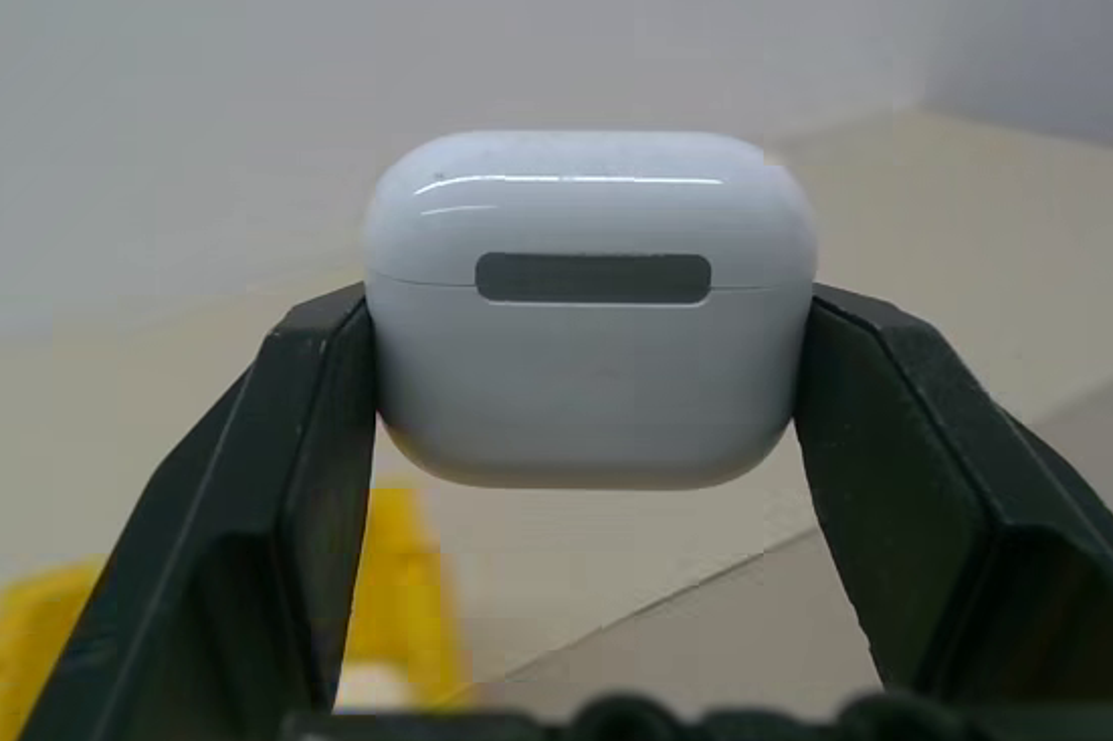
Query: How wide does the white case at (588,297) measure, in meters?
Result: 0.048
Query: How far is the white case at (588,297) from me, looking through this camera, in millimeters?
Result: 85
